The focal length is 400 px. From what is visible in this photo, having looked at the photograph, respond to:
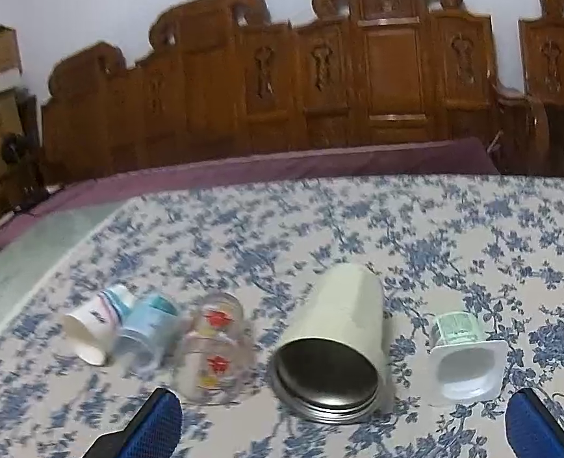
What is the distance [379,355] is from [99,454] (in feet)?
0.739

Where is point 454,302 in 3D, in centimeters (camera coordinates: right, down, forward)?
(18.5, 7.7, 39.6)

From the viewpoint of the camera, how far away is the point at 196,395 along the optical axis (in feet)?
1.150

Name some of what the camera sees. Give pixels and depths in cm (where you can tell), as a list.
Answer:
- tumbler (336, 345)
- yogurt cup (463, 358): 26.8 cm
- carved wooden sofa (346, 91): 133.7 cm

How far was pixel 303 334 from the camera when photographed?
0.275 m

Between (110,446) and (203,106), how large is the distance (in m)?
1.569

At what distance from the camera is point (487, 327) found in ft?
1.153

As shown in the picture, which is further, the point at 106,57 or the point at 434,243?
the point at 106,57

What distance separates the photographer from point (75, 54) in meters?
1.669

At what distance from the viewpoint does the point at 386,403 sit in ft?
0.982

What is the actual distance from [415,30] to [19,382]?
4.648ft

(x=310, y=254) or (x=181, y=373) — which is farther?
(x=310, y=254)

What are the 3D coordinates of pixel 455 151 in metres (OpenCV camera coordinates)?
(0.533, -0.257, 1.156)

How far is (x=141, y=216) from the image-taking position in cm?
80.0

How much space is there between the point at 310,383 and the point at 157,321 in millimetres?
181

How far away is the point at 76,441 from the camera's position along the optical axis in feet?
1.042

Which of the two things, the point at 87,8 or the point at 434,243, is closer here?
the point at 434,243

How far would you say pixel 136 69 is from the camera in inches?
62.76
